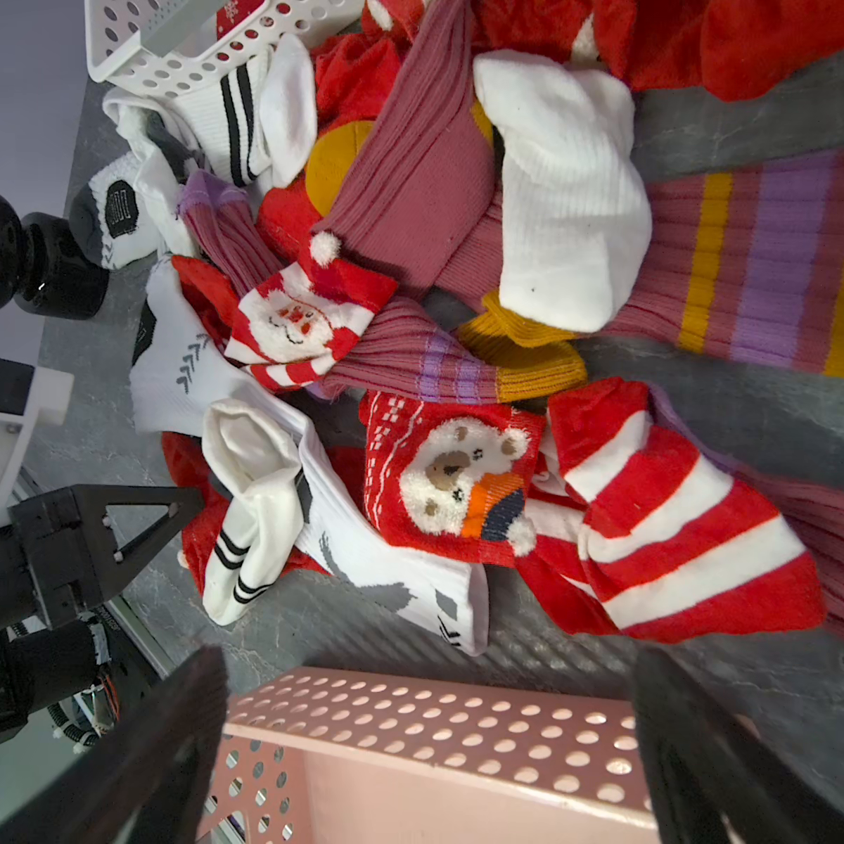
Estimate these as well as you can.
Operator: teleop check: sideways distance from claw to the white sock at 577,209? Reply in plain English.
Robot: The TCP must translate sideways to align with the white sock at 577,209, by 0.064 metres right.
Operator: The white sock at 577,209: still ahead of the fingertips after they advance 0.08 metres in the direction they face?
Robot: Yes.
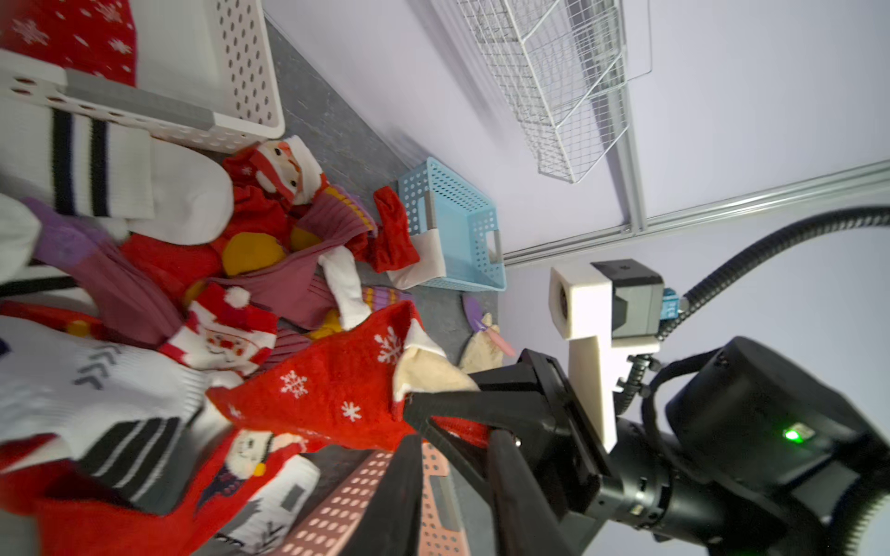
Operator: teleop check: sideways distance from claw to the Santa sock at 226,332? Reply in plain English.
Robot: The TCP must translate sideways to align with the Santa sock at 226,332, by 0.199 metres left.
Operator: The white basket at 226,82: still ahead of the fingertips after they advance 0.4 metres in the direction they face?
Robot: No.
